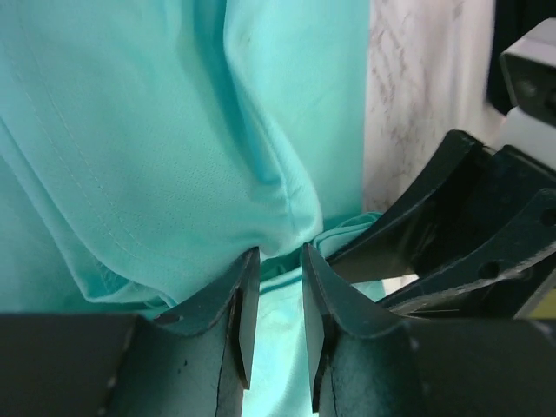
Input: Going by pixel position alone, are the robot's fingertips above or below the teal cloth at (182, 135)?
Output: In the picture, the robot's fingertips are below the teal cloth at (182, 135).
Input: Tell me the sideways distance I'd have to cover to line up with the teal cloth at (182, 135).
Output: About 1.6 inches to the left, I think.
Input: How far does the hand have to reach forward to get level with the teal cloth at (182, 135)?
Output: Around 1.4 inches forward.
